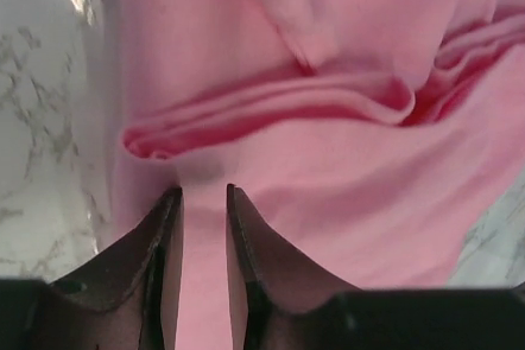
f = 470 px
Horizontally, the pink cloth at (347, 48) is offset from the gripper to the right.
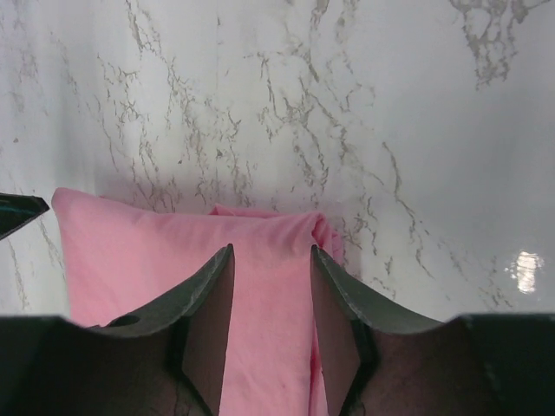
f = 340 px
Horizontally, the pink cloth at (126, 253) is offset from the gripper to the left.
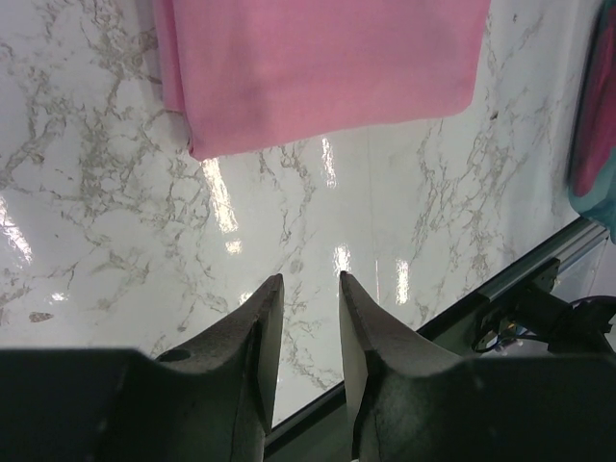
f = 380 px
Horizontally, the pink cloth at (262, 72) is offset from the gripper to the left.
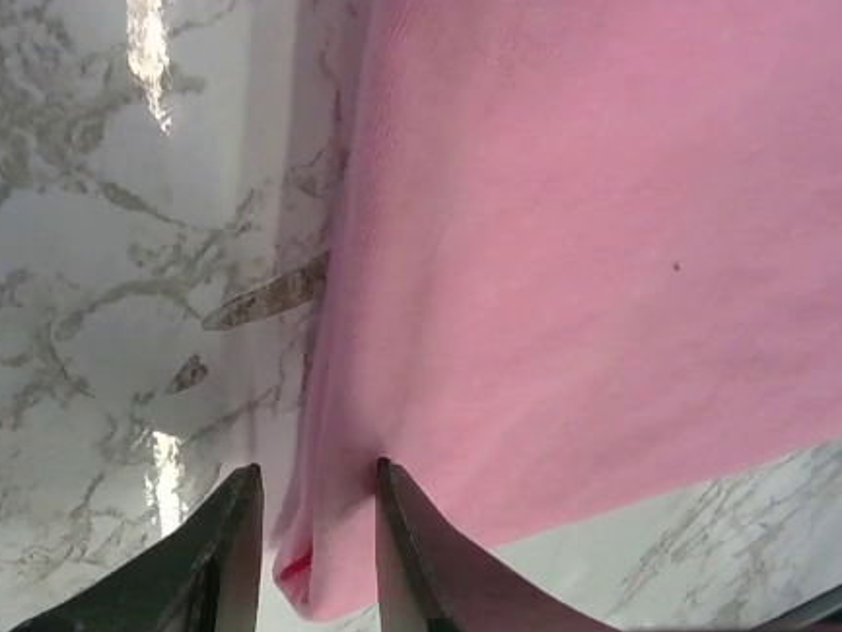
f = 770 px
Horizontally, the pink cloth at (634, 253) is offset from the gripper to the right.
